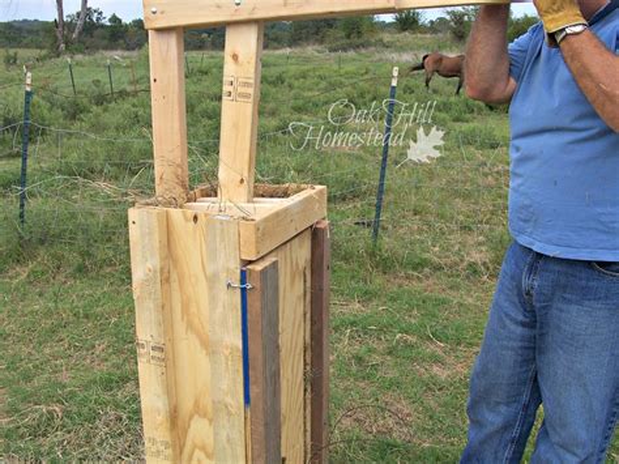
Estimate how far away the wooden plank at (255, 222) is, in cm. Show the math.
Edge pixels: (184, 207), (327, 202)
Real size ≈ 38.5 cm
Apparent size = √((327 - 184)² + (207 - 202)²) = 143 px
Focal length ≈ 650 px
Distance = focal length × real size / apparent size = 650 × 38.5 / 143 = 175.0 cm
